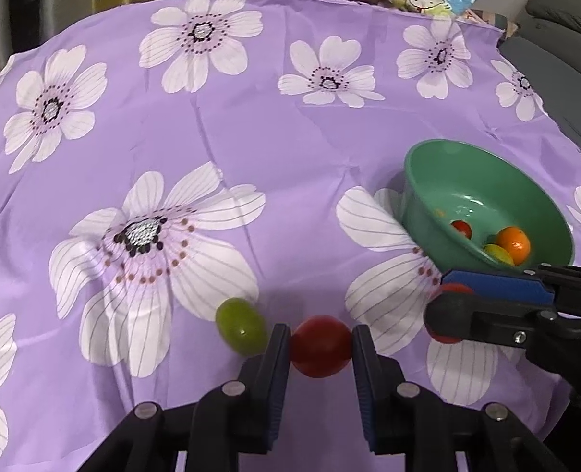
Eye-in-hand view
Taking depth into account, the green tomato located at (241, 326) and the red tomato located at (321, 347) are 9.4 centimeters apart.
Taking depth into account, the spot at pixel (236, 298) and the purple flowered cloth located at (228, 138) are 27.3 centimeters apart.
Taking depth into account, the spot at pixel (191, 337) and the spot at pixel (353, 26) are 67.0 centimeters apart.
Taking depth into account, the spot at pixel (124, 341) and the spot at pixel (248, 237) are 14.4 centimeters apart.
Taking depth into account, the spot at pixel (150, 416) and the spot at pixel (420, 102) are 75.0 centimeters apart.
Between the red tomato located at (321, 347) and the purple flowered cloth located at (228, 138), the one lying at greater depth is the purple flowered cloth.
